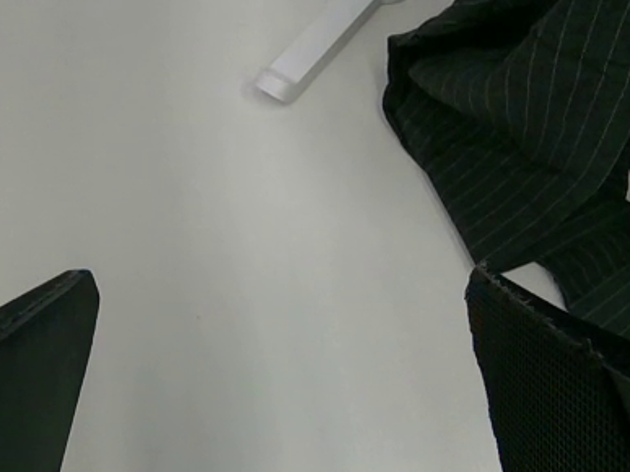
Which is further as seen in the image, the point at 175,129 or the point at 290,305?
the point at 175,129

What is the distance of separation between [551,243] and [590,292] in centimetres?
4.3

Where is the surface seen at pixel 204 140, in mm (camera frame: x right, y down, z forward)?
(-88, -76, 498)

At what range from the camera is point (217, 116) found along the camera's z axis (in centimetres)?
51.0

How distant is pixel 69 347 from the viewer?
129mm

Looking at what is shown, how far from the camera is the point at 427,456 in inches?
16.31

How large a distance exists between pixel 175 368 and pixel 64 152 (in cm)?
19.5

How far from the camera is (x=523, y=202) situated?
1.505ft

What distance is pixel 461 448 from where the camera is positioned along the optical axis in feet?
1.373

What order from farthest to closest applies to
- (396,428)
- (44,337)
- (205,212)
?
(205,212) > (396,428) > (44,337)

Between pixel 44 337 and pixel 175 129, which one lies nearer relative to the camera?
pixel 44 337

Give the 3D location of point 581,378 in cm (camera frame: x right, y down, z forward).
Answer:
(3.8, 2.0, 9.4)

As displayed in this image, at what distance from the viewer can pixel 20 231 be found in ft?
1.479

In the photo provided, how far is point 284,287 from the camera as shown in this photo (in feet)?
1.484

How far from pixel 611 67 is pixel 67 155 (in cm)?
37.7

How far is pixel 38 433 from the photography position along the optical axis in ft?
0.373

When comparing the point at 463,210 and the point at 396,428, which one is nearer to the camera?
the point at 396,428

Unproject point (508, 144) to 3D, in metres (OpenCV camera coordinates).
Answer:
(0.136, -0.066, 0.458)

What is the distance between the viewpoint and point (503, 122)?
1.415 ft

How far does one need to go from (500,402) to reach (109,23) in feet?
1.695

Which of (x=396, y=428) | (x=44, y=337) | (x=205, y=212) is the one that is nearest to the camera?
(x=44, y=337)

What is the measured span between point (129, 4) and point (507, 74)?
36.1 centimetres

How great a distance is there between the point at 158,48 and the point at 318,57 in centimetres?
13.9
